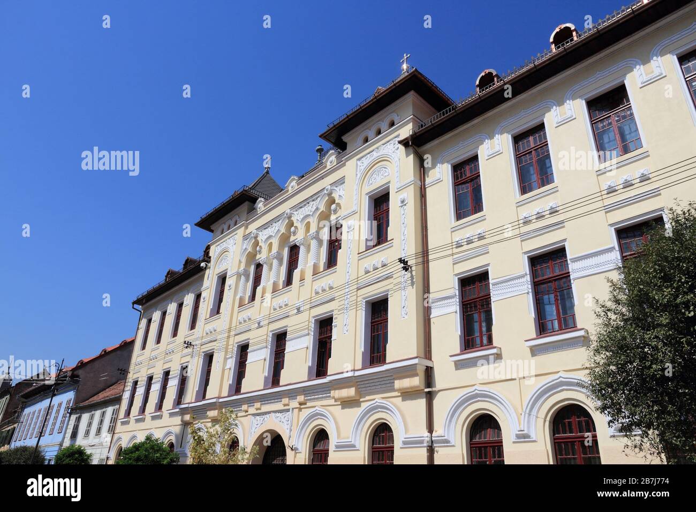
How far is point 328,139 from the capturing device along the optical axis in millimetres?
20859

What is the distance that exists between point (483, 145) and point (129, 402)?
2721 centimetres

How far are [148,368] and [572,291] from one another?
26530mm

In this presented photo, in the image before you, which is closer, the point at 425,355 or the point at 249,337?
the point at 425,355

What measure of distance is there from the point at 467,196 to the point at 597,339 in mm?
7480

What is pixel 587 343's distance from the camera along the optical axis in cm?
1059

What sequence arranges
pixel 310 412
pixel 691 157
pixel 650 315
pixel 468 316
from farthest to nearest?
pixel 310 412 > pixel 468 316 > pixel 691 157 > pixel 650 315

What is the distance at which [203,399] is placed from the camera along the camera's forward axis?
22.8m

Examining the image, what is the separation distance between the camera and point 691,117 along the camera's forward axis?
34.6 ft

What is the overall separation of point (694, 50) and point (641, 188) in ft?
11.9

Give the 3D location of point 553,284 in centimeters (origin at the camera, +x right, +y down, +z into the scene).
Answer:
(537, 73, 1202)

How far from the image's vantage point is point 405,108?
17750 millimetres

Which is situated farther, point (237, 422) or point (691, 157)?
point (237, 422)

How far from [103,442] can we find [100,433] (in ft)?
3.83

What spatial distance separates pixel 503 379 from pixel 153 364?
79.1ft

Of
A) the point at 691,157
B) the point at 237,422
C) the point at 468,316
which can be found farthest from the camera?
the point at 237,422

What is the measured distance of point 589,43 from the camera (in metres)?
12.6

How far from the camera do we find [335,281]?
1797cm

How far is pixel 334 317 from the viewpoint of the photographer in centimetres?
1719

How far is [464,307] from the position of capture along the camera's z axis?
13781mm

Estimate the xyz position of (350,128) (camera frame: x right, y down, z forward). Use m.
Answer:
(0.10, -5.54, 20.08)

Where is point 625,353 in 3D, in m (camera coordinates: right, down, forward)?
(4.70, 1.65, 7.82)

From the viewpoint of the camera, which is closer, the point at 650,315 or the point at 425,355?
the point at 650,315
